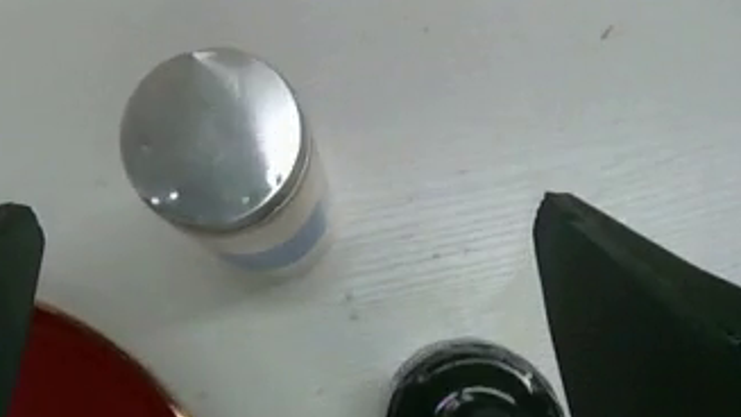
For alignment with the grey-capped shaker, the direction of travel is left.
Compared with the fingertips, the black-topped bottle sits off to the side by 2 inches right.
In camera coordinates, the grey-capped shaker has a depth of 11 inches.
